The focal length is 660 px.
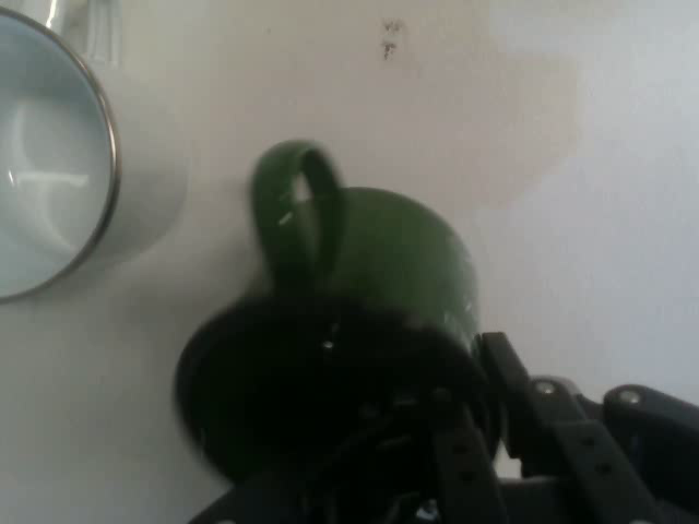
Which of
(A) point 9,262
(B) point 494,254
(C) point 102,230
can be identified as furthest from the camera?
(B) point 494,254

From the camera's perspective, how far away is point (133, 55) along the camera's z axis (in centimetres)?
25.4

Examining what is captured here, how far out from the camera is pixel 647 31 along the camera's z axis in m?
0.239

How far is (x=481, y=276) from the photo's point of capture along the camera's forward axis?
254 millimetres

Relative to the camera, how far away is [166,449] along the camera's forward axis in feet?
0.888

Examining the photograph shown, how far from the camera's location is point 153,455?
0.271 metres

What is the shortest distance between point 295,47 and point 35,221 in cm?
12.3

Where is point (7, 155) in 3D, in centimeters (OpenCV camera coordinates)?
(-13.2, -4.1, 25.6)

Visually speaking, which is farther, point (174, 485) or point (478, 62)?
point (174, 485)

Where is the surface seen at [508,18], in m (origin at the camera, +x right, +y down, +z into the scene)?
(0.057, -0.088, 0.242)

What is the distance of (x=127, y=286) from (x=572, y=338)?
175mm

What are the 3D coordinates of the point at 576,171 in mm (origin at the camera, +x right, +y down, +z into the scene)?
(83, -33, 246)

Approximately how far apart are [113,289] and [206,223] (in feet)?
0.154

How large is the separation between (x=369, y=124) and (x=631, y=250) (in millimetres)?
109

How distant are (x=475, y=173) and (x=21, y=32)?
15.6 cm

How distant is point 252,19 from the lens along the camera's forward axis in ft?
0.817

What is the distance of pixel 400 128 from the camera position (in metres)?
0.250

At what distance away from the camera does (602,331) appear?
252 mm

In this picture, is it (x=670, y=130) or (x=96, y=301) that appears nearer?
(x=670, y=130)

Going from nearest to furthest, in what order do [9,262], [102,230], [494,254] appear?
[102,230] < [9,262] < [494,254]

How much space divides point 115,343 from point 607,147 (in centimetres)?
20.5

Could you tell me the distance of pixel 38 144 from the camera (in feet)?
0.854

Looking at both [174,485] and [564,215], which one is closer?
[564,215]
